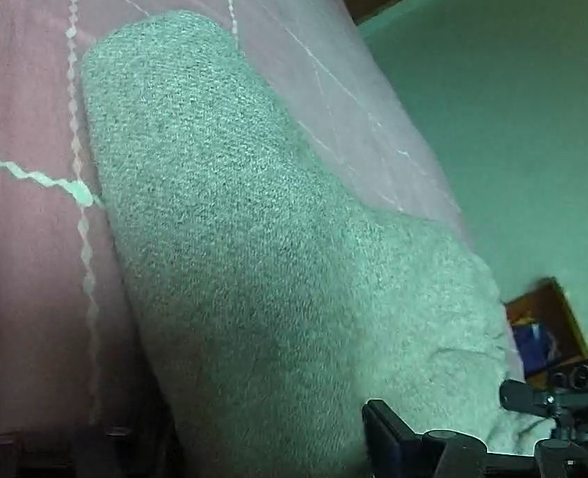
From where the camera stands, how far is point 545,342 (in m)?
2.450

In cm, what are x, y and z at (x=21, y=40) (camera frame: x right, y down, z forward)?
(-8.4, -6.5, 14.0)

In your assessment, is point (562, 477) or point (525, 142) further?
point (525, 142)

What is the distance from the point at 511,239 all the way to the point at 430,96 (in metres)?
0.928

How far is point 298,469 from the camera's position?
0.117m

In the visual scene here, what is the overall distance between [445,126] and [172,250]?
2.889 metres

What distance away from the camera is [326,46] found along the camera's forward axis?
0.615 metres

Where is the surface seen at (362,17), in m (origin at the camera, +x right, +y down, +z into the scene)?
(0.414, -1.346, 2.952)

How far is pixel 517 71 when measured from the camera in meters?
2.660

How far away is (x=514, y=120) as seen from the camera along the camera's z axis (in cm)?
264.9

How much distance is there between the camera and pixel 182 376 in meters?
0.120

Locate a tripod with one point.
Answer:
[585,397]

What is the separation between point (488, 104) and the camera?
2.712m

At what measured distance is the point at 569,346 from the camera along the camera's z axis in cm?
239.1

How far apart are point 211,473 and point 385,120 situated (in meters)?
0.692

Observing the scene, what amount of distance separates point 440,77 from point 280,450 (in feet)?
9.911

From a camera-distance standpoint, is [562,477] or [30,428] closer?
[562,477]
